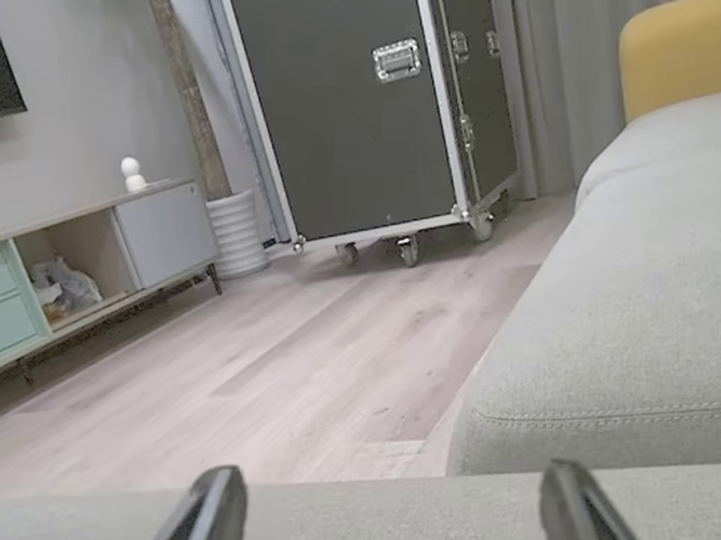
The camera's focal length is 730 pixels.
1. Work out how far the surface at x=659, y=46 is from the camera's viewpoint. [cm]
252 cm
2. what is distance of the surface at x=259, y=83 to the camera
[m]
2.77 m
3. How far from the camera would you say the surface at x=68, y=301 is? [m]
2.67 m
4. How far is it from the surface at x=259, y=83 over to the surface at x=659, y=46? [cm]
135 cm
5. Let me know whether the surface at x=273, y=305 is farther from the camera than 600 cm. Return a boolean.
false
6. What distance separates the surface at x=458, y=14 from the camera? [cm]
279 cm
